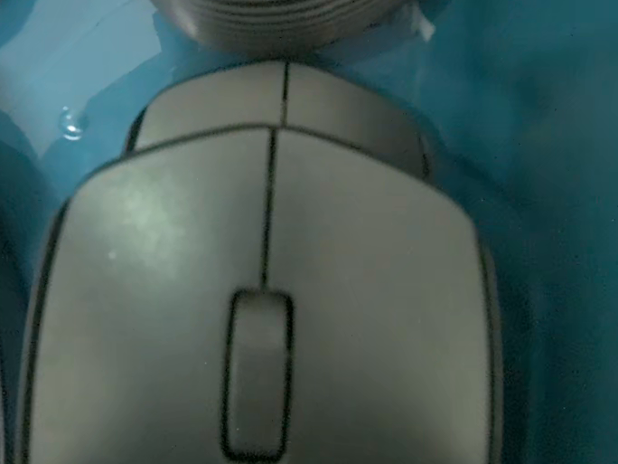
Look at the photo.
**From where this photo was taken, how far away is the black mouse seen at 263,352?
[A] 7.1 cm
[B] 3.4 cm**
[A] 7.1 cm

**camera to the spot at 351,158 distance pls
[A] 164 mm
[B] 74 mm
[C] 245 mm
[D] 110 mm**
[B] 74 mm

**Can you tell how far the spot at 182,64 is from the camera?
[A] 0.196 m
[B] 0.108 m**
[B] 0.108 m

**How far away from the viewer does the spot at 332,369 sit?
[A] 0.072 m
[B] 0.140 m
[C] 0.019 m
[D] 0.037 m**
[A] 0.072 m

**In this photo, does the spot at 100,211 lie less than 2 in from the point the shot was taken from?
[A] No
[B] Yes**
[A] No

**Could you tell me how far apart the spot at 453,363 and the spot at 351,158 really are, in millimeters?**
25 mm

